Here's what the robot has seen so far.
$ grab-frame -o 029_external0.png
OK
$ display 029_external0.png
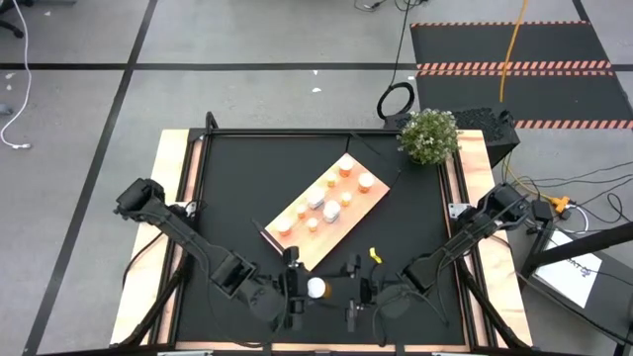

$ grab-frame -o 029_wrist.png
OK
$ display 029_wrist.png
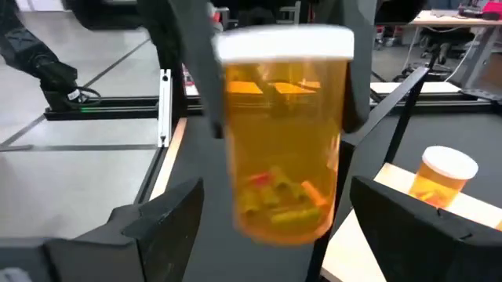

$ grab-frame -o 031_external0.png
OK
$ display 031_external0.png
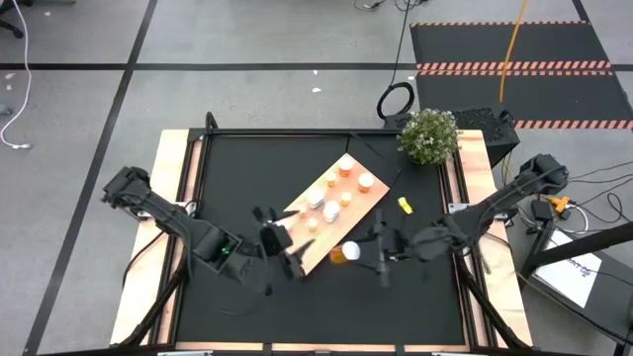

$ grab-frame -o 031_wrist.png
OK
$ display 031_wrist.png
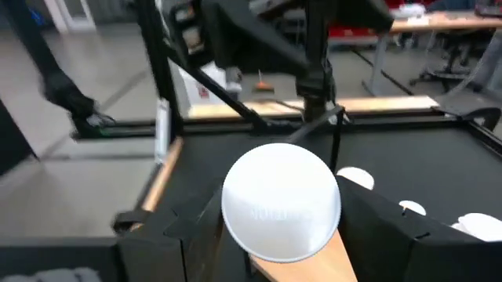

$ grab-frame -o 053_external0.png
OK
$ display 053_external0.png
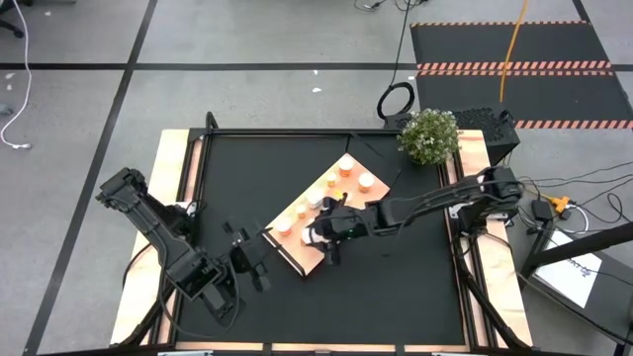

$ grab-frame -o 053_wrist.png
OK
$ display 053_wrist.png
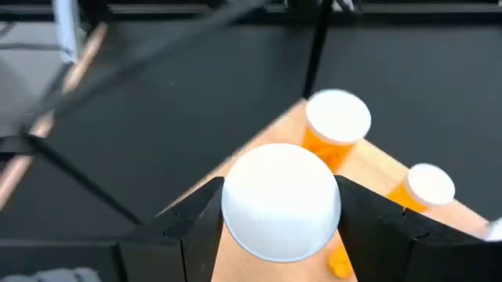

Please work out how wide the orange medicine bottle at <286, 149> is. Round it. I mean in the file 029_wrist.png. 4 cm.
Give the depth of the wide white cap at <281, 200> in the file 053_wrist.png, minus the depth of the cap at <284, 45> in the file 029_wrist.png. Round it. 2 cm.
